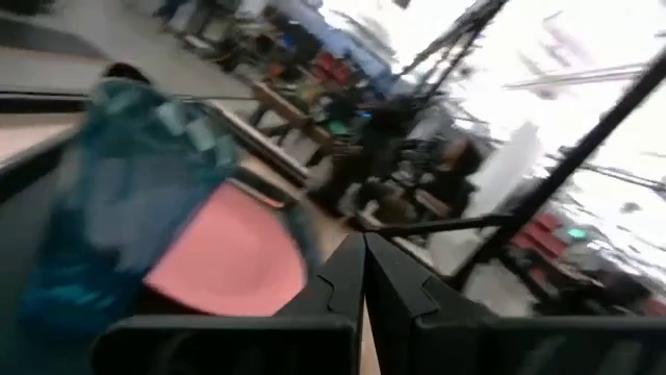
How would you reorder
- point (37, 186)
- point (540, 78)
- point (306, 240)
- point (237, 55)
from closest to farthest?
point (37, 186) → point (306, 240) → point (540, 78) → point (237, 55)

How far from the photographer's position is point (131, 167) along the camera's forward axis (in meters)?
0.17

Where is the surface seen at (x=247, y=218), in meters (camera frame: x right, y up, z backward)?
(-0.128, -0.040, -0.490)

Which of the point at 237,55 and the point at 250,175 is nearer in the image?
the point at 250,175

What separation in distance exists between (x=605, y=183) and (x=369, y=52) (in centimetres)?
364.4

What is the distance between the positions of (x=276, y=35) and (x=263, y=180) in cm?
536.7

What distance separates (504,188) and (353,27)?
3.23 meters

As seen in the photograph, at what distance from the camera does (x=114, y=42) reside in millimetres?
3531

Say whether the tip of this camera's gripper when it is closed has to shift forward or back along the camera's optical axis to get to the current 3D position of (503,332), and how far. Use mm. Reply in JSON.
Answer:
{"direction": "back", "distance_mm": 74}

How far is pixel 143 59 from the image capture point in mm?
3622

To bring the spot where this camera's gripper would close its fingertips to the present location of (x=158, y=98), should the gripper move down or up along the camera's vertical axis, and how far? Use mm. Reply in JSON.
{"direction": "up", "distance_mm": 82}

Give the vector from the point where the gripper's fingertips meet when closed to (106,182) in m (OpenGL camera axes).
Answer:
(-0.131, 0.023, -0.066)

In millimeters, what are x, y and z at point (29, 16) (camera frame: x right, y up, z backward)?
(-2544, 1449, -2788)

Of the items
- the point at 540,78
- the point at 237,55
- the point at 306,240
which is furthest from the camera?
the point at 237,55

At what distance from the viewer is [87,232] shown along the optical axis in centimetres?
19.1

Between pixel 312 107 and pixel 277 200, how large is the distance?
1.54m

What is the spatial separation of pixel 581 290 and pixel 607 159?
4.50 meters

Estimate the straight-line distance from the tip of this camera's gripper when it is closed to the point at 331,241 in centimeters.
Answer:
53.0

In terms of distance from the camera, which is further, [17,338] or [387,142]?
[387,142]

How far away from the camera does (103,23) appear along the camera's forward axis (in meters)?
3.81

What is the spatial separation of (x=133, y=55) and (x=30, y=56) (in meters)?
1.38

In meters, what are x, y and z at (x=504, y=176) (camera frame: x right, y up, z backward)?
(2.361, 0.192, -4.691)

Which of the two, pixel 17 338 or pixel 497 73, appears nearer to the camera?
pixel 17 338

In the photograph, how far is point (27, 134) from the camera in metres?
0.35

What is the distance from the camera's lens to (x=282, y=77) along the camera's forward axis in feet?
17.90

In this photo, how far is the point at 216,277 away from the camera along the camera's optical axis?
35.3cm

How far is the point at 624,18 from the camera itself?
9.965 ft
